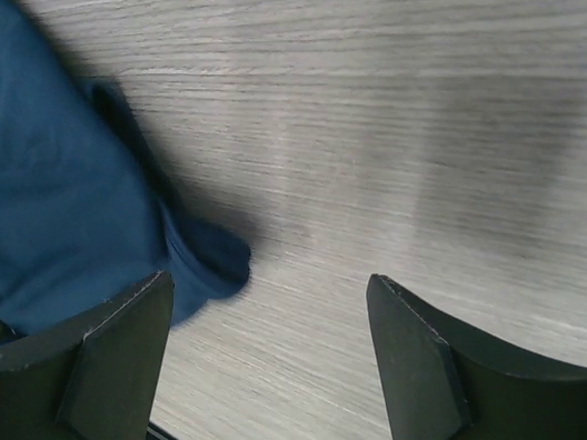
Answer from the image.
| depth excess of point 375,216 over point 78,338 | 0.098 meters |
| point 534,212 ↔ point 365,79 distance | 0.076 meters |
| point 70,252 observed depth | 0.253 meters |
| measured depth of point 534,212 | 0.150 meters |
